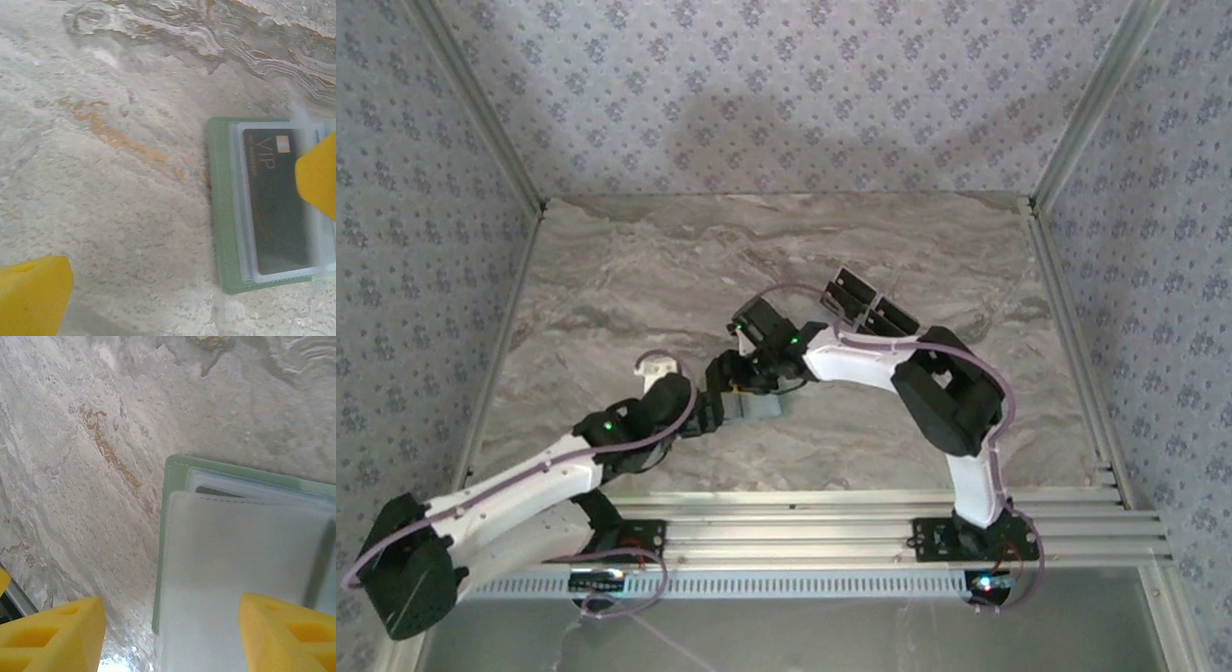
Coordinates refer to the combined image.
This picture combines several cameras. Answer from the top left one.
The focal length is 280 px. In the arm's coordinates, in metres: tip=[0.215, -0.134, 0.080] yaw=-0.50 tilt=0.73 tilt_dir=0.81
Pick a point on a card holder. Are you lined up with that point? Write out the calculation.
Card holder: at (220, 210)
Where the gripper would land if it went straight down: (182, 258)
Offset right in the image ~ 0.021 m
Offset up in the image ~ 0.028 m
Image right, in the arm's axes = (cos(yaw), sin(yaw)) = (cos(-0.50), sin(-0.50)) = (0.878, -0.479)
Image up, in the arm's axes = (-sin(yaw), cos(yaw)) = (0.479, 0.878)
Move = offset right * image right + offset up * image up = 0.021 * (0.878, -0.479) + 0.028 * (0.479, 0.878) = (0.032, 0.015) m
Goal = tip + move = (0.215, -0.134) + (0.032, 0.015) = (0.247, -0.119) m
Length of the move = sqrt(0.032**2 + 0.015**2) = 0.035 m
Lined up (within 0.02 m)? 0.035 >= 0.02, so no
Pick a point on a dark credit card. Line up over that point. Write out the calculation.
Dark credit card: at (279, 206)
Where the gripper would land if it went straight down: (182, 258)
Offset right in the image ~ 0.056 m
Offset up in the image ~ 0.029 m
Image right, in the arm's axes = (cos(yaw), sin(yaw)) = (cos(-0.50), sin(-0.50)) = (0.878, -0.479)
Image up, in the arm's axes = (-sin(yaw), cos(yaw)) = (0.479, 0.878)
Move = offset right * image right + offset up * image up = 0.056 * (0.878, -0.479) + 0.029 * (0.479, 0.878) = (0.063, -0.001) m
Goal = tip + move = (0.215, -0.134) + (0.063, -0.001) = (0.278, -0.135) m
Length of the move = sqrt(0.063**2 + (-0.001)**2) = 0.063 m
Already lined up (within 0.02 m)? 0.063 >= 0.02, so no
